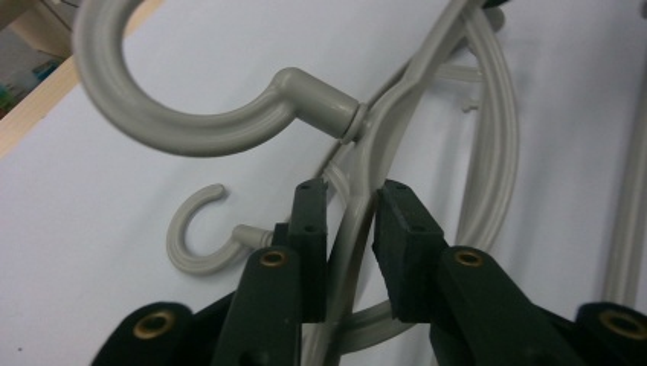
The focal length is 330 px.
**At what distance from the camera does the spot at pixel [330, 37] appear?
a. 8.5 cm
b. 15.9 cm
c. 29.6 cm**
c. 29.6 cm

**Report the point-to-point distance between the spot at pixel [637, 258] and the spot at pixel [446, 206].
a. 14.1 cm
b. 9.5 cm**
b. 9.5 cm

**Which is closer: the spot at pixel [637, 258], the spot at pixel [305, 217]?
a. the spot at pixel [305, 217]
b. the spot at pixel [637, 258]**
a. the spot at pixel [305, 217]

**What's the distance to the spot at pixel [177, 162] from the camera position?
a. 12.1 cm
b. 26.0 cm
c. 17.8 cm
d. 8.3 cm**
b. 26.0 cm

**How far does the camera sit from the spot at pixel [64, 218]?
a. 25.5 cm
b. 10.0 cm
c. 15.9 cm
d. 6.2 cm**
a. 25.5 cm

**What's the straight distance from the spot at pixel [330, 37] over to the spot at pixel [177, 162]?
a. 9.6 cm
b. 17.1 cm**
b. 17.1 cm

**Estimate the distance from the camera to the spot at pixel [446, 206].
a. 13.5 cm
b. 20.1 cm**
b. 20.1 cm

